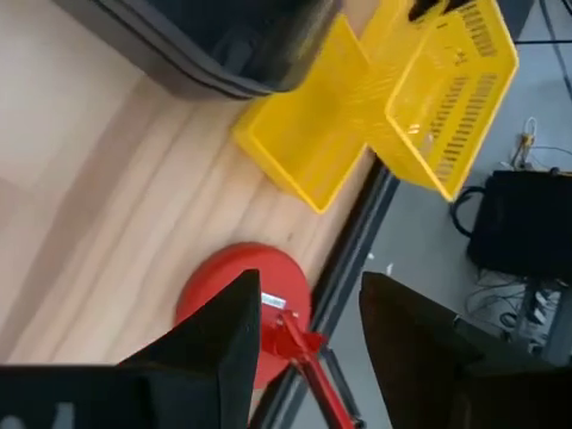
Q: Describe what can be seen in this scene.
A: A light wooden table holds yellow plastic baskets, a dark container and a round red object with a red bar sticking out from it. Dark gripper fingers reach in from the bottom of the view. Beyond the table edge there is a grey floor with a black box and some loose cables.
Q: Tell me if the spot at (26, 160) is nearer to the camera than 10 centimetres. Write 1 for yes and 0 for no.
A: 0
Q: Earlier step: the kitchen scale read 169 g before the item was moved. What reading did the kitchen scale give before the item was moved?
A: 169 g
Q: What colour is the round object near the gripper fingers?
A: The round object is red.
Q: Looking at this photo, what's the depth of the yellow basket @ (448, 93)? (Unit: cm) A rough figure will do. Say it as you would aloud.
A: thirty-eight centimetres
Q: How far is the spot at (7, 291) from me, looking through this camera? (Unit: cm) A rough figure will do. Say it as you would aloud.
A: twenty-six centimetres
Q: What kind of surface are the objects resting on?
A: A light wooden tabletop
